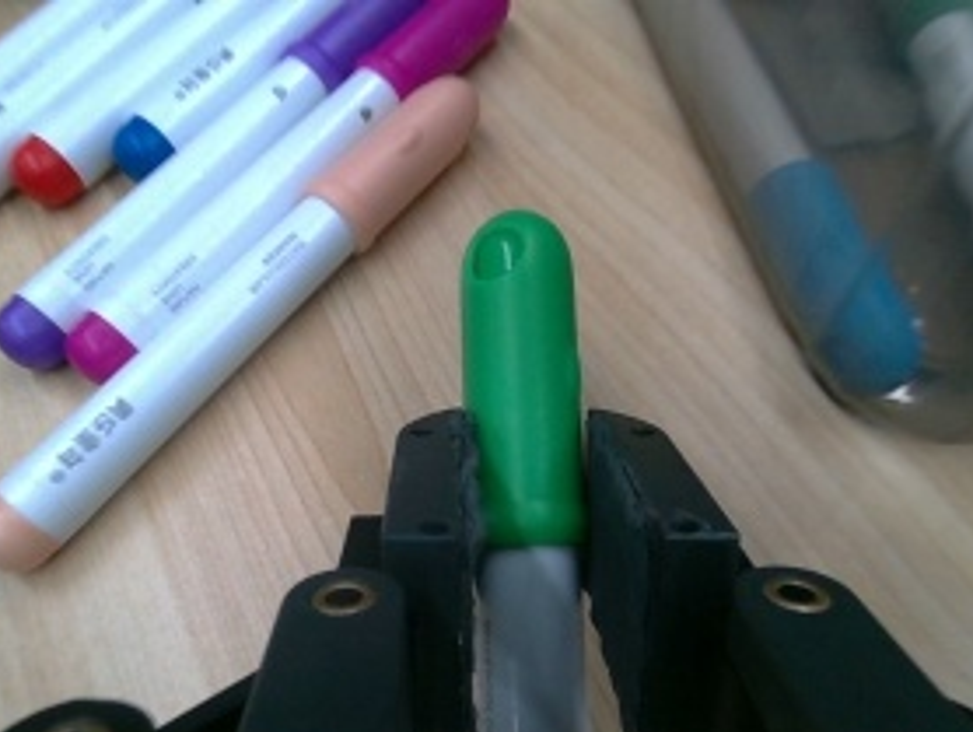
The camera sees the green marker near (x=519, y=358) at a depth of 10 centimetres.
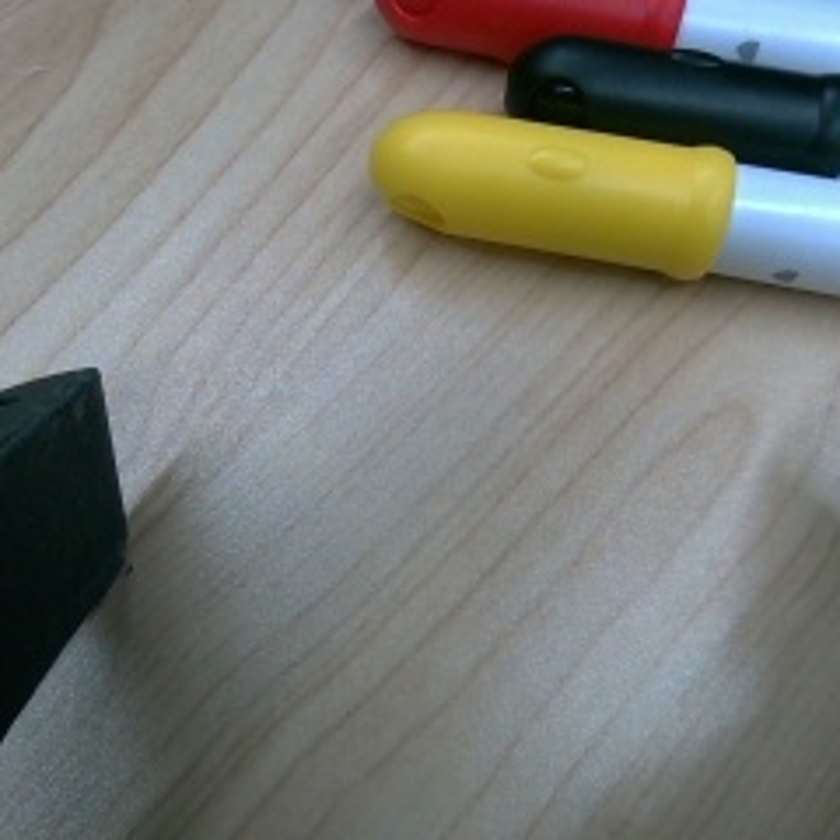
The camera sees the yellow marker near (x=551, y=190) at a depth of 10 centimetres.
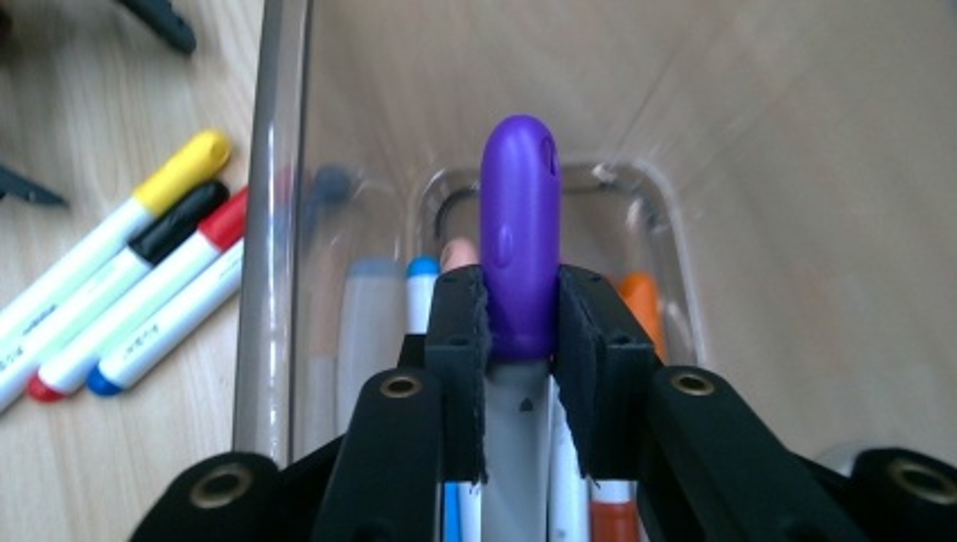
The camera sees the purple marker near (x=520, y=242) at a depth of 10 centimetres.
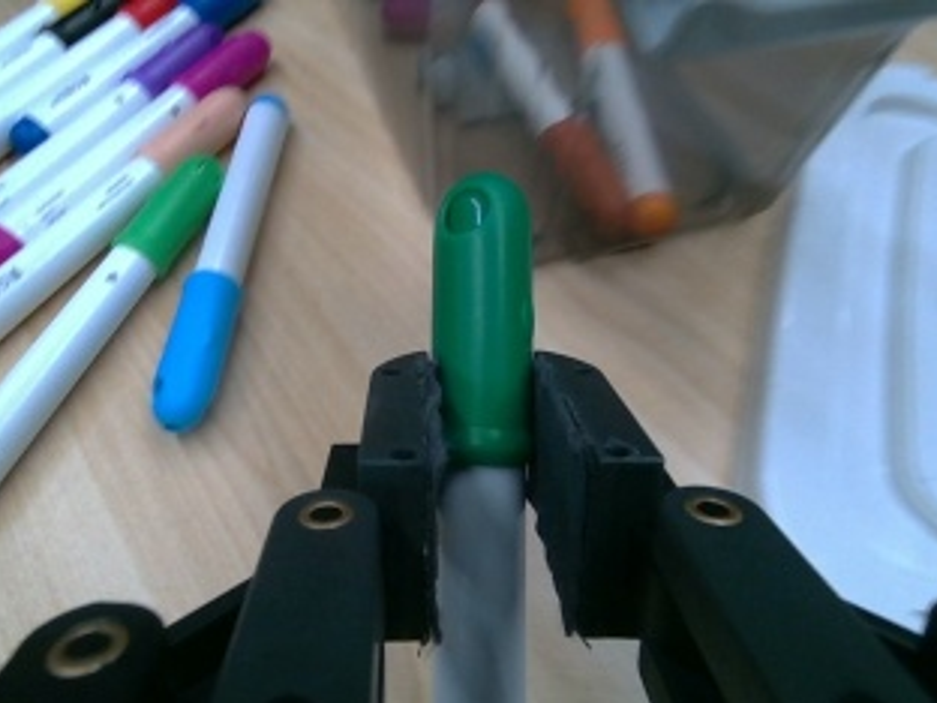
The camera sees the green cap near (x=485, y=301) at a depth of 10 centimetres.
